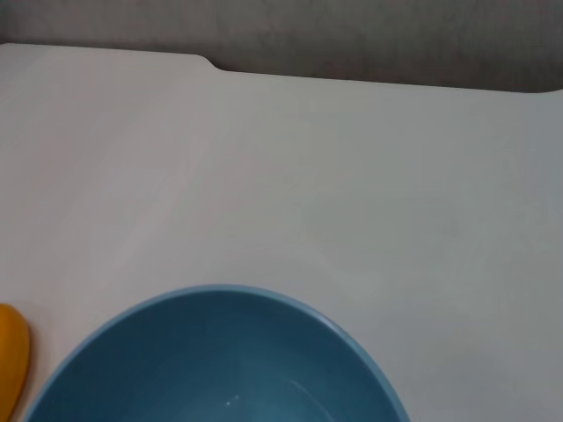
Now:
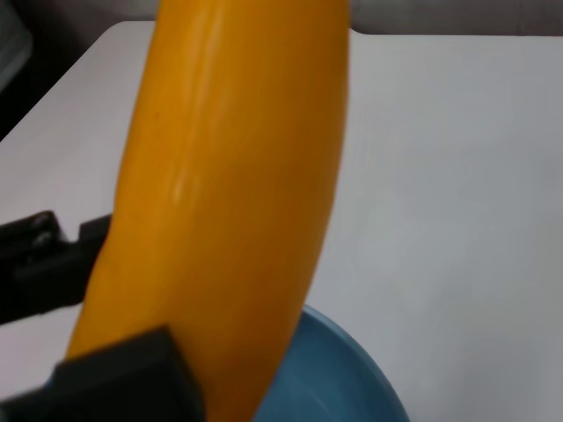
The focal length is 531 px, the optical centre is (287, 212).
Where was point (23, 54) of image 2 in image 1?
out of view
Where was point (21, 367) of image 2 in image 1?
out of view
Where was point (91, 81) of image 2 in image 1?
out of view
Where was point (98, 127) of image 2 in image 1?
out of view
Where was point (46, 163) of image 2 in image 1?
out of view
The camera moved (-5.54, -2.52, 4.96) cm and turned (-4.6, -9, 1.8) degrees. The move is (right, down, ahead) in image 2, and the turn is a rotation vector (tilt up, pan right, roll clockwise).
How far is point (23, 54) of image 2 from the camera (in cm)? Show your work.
Same point in image 1: out of view, so can't triangulate
Depth by eye ≈ 65.3 cm
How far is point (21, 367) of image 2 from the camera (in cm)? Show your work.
Same point in image 1: out of view, so can't triangulate
Depth by eye ≈ 35.5 cm
